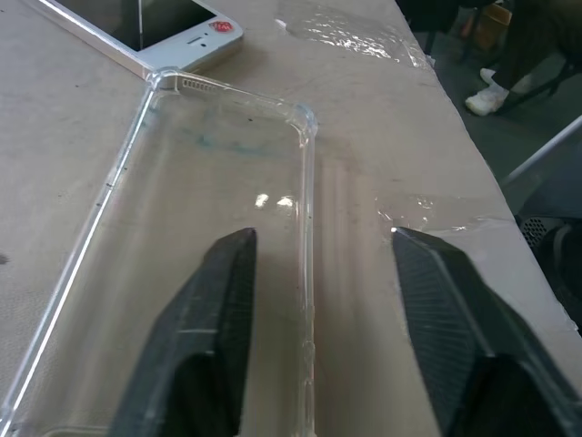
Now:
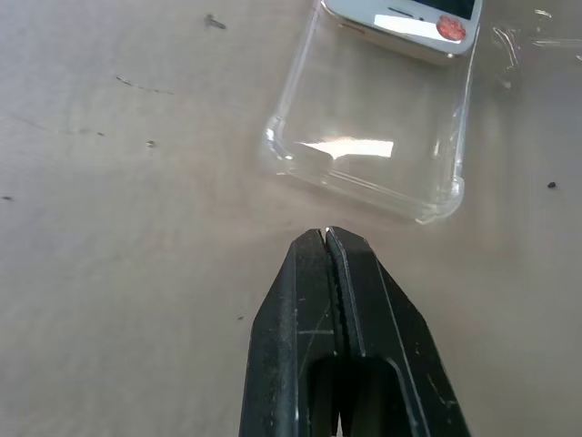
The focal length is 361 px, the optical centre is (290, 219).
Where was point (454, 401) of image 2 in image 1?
on the gripper
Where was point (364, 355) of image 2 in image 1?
on the gripper
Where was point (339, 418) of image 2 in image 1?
on the gripper
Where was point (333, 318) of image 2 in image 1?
on the gripper
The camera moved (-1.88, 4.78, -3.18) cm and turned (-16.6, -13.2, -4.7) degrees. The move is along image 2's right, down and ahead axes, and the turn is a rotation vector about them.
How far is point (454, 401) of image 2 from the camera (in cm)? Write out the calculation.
Match in image 1: it moves with the camera, so can't triangulate
Depth: about 5.3 cm
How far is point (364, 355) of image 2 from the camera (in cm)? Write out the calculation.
Match in image 1: it moves with the camera, so can't triangulate
Depth: about 5.5 cm
